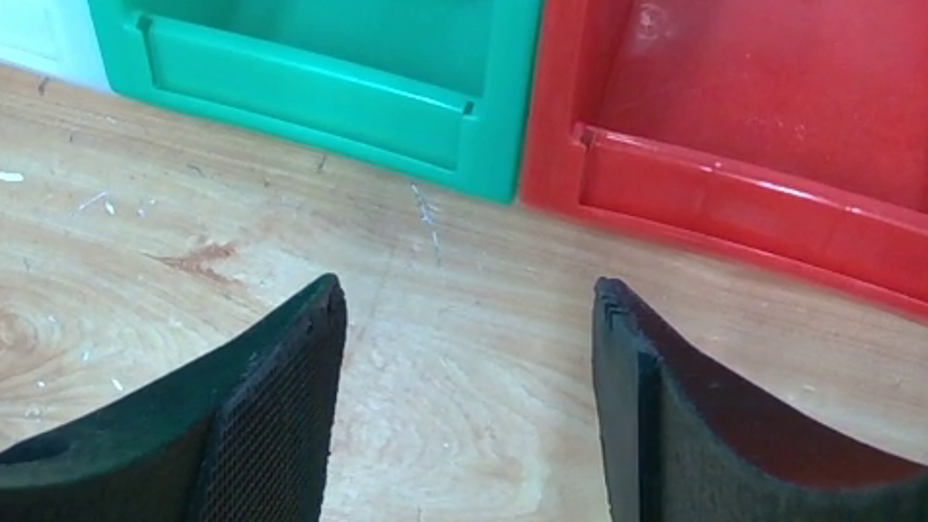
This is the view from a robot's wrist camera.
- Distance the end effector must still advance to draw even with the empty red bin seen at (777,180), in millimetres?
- 45 millimetres.
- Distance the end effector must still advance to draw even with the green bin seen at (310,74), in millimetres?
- 80 millimetres.
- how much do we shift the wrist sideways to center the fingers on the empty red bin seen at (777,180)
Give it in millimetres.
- 69 millimetres right.
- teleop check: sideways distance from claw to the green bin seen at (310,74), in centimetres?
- 4.4 centimetres left.
